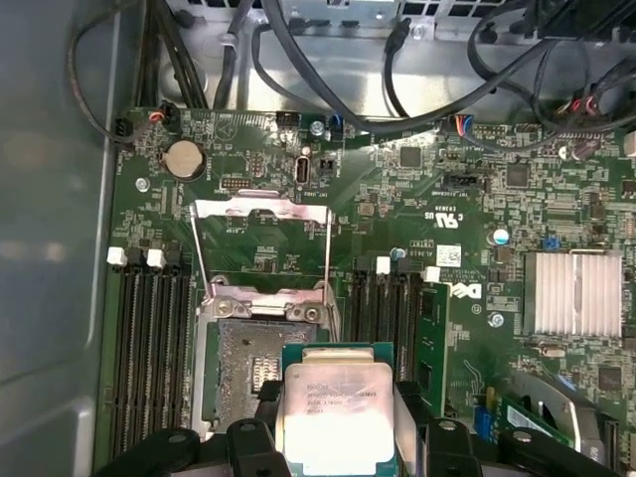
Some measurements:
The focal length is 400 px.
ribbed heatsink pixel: <576, 290>
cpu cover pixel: <249, 208>
